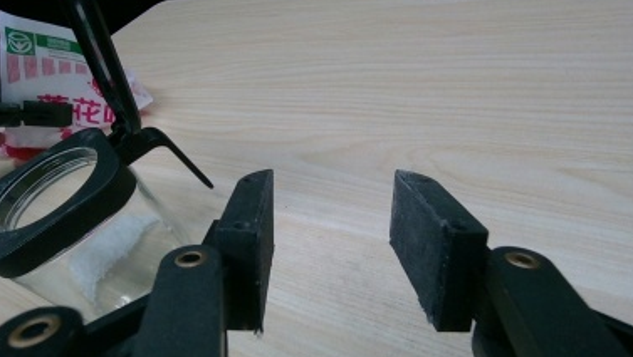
The surface at (x=314, y=163) — depth (centimetres)? No need to be exact.
About 26 cm
Is the jar at (x=56, y=218) at less than 24 cm from the camera? (yes/no)
Yes
The surface at (x=548, y=222) is how far from the jar at (x=56, y=218) (centimetres)? No need to be exact.
About 23 cm
Check whether the surface at (x=595, y=205) lies at a greater depth than the surface at (x=449, y=5). (yes/no)
No
Along the viewing direction, how far away is the surface at (x=230, y=277) (centimetres)? No need to be exact.
About 7 cm
Which is at a greater distance from the camera, the surface at (x=474, y=62) or the surface at (x=328, y=200)?
The surface at (x=474, y=62)
